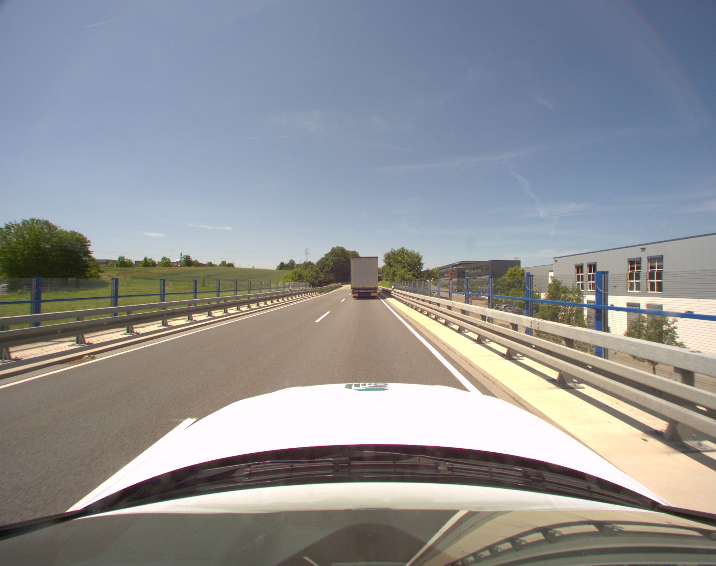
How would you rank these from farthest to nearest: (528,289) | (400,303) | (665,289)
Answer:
1. (665,289)
2. (400,303)
3. (528,289)

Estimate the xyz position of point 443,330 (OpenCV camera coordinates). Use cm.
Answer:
(232, 141, 777)

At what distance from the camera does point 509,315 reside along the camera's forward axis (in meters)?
5.06

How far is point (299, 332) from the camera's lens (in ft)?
27.2

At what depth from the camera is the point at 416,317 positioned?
1103cm

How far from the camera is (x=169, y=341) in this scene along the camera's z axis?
7.23 metres

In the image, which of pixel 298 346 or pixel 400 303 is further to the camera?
pixel 400 303

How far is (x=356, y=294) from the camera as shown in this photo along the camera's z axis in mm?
24439

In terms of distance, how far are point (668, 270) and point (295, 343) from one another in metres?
53.9

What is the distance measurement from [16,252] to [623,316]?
396 ft

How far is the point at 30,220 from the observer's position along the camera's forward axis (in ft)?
209

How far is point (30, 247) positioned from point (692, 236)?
121 m

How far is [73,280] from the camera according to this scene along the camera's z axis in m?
70.6

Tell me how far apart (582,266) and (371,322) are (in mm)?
60715

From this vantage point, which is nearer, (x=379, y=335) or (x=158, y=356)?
(x=158, y=356)

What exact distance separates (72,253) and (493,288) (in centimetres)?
9873

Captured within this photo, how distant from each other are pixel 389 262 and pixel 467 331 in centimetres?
4986

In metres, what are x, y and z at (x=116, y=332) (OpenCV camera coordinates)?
(-7.18, 1.45, 7.81)

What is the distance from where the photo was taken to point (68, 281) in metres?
70.2

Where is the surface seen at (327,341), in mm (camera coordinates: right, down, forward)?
(-926, 1539, 6963)

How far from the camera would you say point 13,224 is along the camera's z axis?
59927 millimetres

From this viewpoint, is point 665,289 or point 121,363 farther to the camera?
point 665,289

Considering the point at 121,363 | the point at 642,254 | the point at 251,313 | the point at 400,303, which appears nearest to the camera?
the point at 121,363
